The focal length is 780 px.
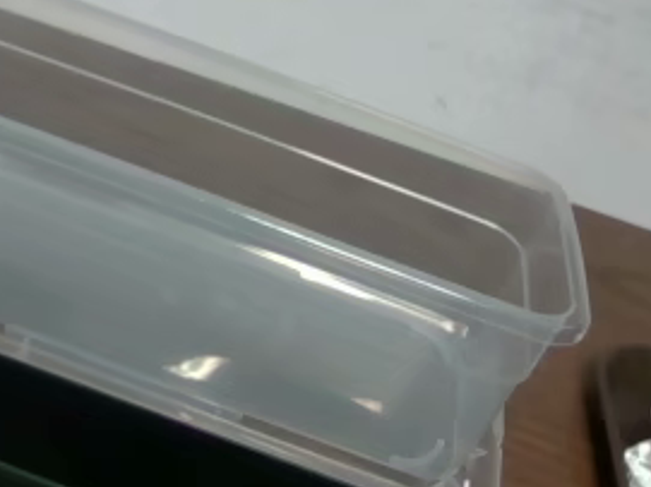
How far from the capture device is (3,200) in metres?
0.315

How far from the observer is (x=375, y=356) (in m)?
0.311

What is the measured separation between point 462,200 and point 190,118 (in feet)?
0.475

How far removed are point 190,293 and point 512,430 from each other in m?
0.174

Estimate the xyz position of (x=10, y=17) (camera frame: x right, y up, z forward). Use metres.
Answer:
(-0.158, 0.113, 0.386)

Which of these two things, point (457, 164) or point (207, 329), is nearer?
point (207, 329)

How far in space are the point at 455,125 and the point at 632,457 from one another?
0.312 m

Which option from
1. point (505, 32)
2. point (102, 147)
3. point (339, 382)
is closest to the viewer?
point (339, 382)

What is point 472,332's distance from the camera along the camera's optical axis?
288 millimetres

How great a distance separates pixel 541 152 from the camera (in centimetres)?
60.8

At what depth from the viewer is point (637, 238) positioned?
60.7cm

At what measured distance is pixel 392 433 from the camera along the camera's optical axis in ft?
1.088

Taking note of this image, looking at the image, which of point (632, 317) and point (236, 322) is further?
point (632, 317)

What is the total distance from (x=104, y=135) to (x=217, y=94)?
0.219 ft

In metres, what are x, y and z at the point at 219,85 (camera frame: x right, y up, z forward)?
(-0.053, 0.080, 0.393)

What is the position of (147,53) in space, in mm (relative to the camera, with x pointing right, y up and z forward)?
(-90, 96, 391)

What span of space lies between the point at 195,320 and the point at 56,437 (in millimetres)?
72

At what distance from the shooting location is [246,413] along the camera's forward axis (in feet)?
1.085

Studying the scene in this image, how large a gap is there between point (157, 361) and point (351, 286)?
0.314ft

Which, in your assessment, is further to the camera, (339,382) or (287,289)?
(339,382)

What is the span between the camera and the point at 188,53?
392 millimetres

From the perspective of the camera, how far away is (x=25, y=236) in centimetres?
31.7

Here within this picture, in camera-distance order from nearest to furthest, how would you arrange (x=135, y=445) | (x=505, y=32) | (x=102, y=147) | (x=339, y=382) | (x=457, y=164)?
1. (x=135, y=445)
2. (x=339, y=382)
3. (x=457, y=164)
4. (x=102, y=147)
5. (x=505, y=32)
